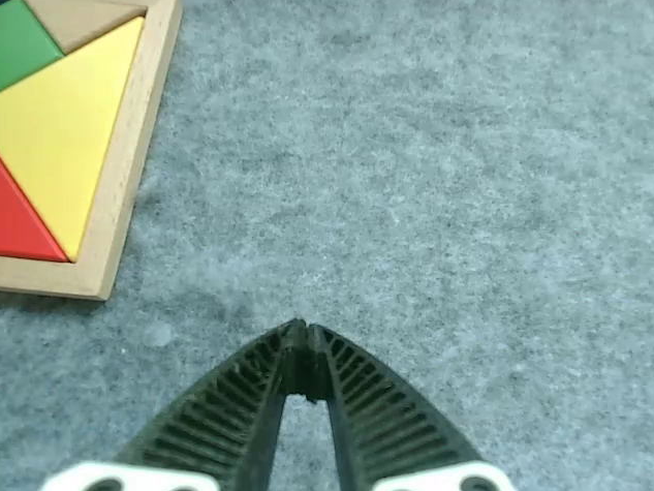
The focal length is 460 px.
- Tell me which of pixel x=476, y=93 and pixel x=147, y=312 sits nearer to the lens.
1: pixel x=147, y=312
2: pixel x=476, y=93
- 1
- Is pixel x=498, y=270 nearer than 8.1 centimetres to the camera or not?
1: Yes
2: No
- 2
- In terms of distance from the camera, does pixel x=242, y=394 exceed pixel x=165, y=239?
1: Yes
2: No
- 2
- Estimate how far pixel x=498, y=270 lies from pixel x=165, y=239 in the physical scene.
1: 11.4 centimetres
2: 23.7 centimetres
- 1
